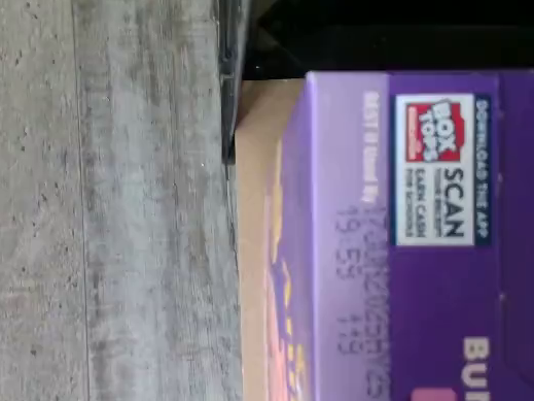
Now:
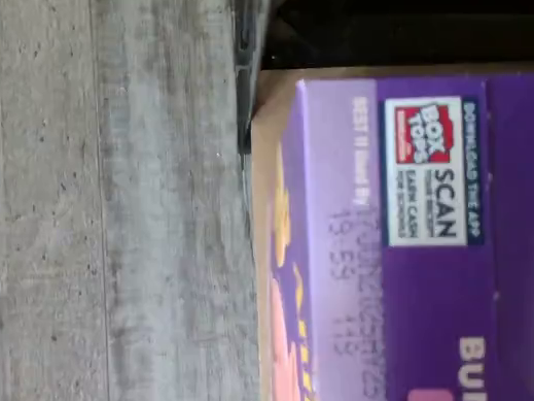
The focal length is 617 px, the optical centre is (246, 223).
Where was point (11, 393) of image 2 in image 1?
out of view
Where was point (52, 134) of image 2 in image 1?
[34, 143]
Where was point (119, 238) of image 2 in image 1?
[101, 249]
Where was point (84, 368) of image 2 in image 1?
[64, 382]
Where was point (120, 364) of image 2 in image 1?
[102, 378]
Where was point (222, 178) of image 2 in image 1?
[206, 189]
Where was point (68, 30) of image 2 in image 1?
[50, 38]
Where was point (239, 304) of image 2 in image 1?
[223, 316]
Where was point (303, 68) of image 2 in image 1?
[286, 79]
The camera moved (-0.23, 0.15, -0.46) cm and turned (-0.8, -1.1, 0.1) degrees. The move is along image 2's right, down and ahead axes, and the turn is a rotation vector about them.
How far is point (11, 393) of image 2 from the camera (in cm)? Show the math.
Same point in image 1: out of view, so can't triangulate
Depth ≈ 37.1 cm
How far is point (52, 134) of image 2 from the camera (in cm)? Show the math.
Same point in image 1: (34, 143)
Lens distortion: small
With the camera's turn undone = (34, 143) rotated by (0.8, 1.1, -0.1) degrees = (47, 135)
Disparity in x = 47 − 52 = -5 px, too small to triangulate
Depth ≈ 37.5 cm
